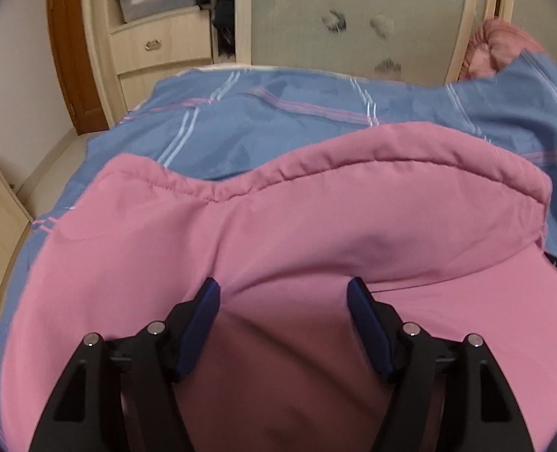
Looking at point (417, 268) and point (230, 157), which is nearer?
point (417, 268)

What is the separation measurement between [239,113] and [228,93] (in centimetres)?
8.0

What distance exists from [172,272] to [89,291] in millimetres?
58

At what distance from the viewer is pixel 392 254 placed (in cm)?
11.8

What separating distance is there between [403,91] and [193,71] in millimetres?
529

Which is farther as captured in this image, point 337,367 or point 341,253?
point 341,253

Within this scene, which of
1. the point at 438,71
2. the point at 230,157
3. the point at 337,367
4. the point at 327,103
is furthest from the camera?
the point at 438,71

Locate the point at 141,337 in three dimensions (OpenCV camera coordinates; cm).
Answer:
(-4.9, 4.0, 6.9)

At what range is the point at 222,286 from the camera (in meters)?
0.12

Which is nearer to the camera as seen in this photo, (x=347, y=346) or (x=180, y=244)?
(x=347, y=346)

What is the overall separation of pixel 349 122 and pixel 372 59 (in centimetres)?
54.1

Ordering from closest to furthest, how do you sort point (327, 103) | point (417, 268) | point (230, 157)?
point (417, 268)
point (230, 157)
point (327, 103)

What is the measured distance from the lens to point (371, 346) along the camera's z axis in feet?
0.27

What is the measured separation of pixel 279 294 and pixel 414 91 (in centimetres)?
65.6

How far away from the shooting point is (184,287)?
123 mm

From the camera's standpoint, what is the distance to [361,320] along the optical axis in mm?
97

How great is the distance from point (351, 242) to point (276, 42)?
0.77 meters

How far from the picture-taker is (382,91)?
1.522 feet

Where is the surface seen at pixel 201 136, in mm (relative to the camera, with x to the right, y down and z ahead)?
(-94, -109, 266)

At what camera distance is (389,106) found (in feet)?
1.34

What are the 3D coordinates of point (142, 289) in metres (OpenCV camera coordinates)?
(-0.075, 0.035, 0.113)

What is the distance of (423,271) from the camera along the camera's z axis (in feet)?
0.38

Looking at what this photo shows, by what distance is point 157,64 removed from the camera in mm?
677
